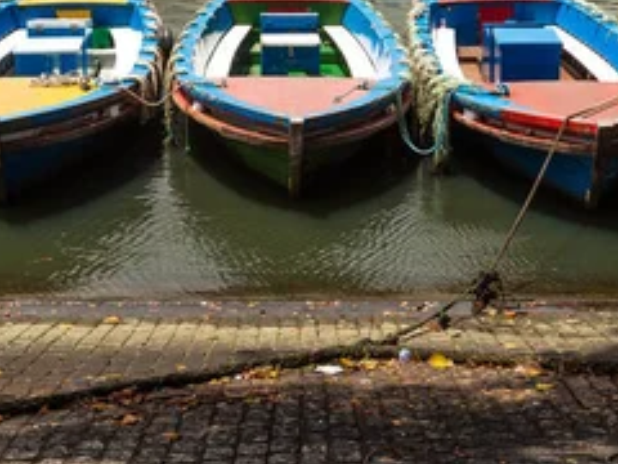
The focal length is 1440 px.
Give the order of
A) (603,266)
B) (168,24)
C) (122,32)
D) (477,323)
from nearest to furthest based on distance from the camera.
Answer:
(477,323), (603,266), (122,32), (168,24)

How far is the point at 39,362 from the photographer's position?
10477 mm

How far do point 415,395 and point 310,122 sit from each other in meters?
7.37

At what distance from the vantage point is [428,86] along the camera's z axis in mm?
18165

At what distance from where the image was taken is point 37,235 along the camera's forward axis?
15.9 m

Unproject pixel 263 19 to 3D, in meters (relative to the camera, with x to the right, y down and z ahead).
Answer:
(-0.68, -3.20, 21.56)

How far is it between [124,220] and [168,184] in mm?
1392

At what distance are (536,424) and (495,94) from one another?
9.40 meters

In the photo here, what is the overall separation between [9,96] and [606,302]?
7.60 meters

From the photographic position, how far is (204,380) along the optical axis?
9471 mm

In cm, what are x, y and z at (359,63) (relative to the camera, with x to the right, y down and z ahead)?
(70, -234, 1987)

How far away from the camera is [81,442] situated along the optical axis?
25.4ft

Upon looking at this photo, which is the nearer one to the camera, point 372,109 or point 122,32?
point 372,109

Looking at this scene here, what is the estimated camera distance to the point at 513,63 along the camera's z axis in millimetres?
18322

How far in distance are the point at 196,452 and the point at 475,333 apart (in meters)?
4.43

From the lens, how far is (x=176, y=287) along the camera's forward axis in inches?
573

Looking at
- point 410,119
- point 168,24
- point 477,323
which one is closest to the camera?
point 477,323

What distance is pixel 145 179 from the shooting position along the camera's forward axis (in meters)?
17.9

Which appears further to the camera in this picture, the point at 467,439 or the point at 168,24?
the point at 168,24

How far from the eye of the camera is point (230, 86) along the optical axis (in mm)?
17461

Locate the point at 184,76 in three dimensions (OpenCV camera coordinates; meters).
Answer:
(-1.58, -1.97, 18.09)

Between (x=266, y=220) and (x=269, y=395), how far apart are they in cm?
759

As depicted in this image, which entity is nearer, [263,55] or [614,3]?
[263,55]
